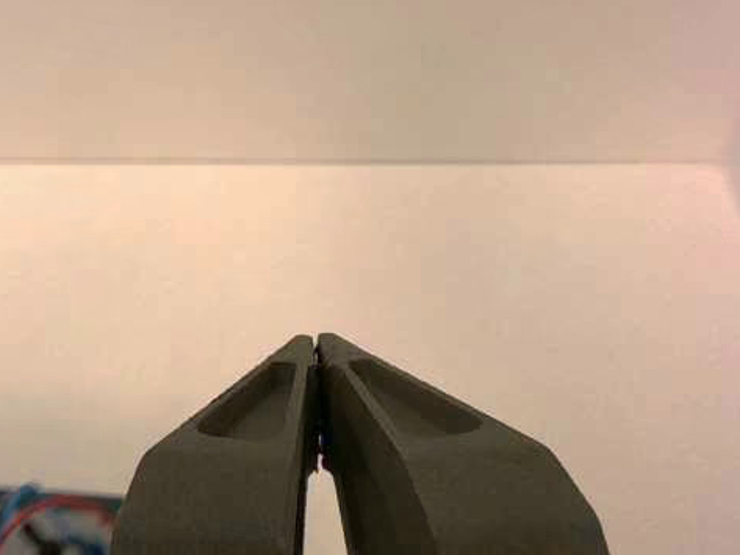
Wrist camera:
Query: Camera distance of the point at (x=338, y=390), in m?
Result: ~0.118 m
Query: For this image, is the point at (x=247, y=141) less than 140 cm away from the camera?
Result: yes
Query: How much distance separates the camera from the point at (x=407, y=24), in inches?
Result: ~21.6 in
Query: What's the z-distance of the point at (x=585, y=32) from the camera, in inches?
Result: ~21.8 in
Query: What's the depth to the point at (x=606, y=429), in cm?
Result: ~47.6 cm
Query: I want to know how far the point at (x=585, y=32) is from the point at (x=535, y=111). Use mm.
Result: ~78 mm
